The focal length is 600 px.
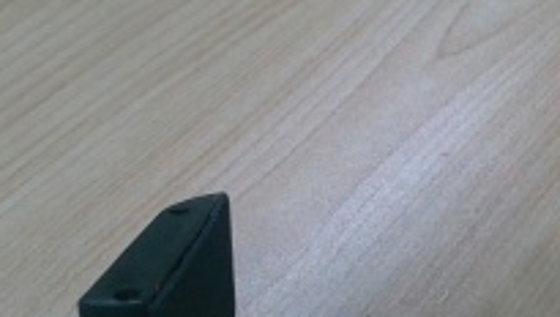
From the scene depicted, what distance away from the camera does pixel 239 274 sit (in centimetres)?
13.0

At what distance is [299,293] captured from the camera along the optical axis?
0.12m

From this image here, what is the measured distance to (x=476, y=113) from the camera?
14.7 centimetres

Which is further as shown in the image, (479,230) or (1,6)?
(1,6)

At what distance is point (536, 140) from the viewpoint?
5.46 inches

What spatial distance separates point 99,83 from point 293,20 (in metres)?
0.06

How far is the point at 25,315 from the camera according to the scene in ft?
0.43

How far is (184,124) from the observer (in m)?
0.16

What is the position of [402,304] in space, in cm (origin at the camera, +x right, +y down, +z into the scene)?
(2.6, 3.1, 12.0)

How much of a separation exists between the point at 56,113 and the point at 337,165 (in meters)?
0.08

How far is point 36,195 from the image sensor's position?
152 mm

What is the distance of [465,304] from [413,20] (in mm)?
87

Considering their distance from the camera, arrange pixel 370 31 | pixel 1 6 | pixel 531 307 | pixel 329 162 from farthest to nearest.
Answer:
1. pixel 1 6
2. pixel 370 31
3. pixel 329 162
4. pixel 531 307

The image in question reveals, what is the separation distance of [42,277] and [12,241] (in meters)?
0.01

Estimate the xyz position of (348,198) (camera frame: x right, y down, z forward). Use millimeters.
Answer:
(16, 9, 138)

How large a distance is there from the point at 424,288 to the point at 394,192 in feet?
0.08

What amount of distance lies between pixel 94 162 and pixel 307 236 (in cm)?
5.9

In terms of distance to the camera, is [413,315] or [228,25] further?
[228,25]

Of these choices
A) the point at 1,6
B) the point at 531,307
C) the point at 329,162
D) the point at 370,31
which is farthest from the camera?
the point at 1,6

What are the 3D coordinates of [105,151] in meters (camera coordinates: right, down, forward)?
(-0.044, -0.001, 0.157)

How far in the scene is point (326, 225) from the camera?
0.13 metres

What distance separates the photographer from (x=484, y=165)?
0.14 meters

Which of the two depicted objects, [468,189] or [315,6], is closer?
[468,189]
